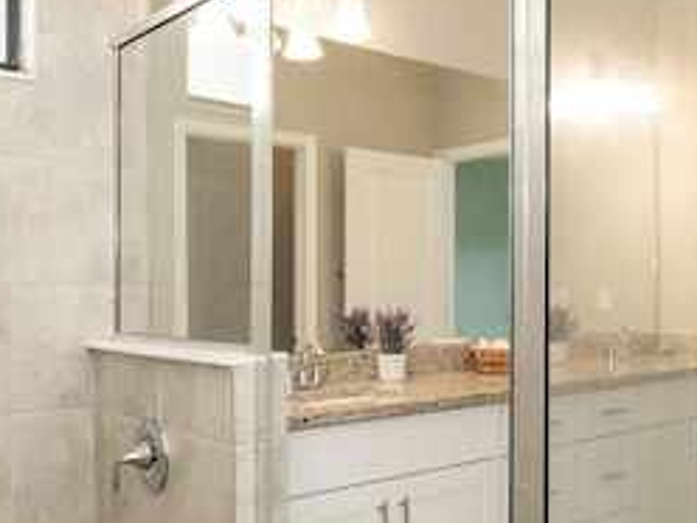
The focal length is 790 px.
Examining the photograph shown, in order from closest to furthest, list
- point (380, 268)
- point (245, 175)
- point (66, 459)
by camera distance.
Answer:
point (245, 175) → point (66, 459) → point (380, 268)

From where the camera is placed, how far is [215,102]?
1.94m

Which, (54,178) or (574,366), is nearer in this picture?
(574,366)

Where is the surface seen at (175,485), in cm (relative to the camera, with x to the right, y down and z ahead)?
(-37, 50, 182)

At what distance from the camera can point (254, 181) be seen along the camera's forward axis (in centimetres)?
181

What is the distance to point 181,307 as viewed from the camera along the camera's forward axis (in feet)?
6.65

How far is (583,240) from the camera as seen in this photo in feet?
3.84

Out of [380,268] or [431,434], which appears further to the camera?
[380,268]

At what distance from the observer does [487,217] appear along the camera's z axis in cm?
258

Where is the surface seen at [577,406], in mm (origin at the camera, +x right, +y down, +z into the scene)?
(354, 222, 1154)

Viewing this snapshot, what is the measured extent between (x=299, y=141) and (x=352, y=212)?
11.5 inches

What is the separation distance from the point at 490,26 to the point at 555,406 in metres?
2.17

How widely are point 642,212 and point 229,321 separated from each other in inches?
38.2

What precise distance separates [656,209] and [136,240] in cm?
148

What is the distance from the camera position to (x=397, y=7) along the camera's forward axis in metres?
2.95

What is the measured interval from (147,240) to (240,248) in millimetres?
470

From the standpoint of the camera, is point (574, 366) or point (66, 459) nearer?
point (574, 366)

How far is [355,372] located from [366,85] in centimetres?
101

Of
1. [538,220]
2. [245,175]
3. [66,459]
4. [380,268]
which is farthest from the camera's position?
[380,268]

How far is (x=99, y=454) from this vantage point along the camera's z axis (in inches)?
87.1

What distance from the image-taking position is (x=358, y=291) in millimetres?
2724

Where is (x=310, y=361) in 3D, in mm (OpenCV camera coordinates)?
(-107, 332, 2621)

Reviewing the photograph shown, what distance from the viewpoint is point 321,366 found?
268 centimetres
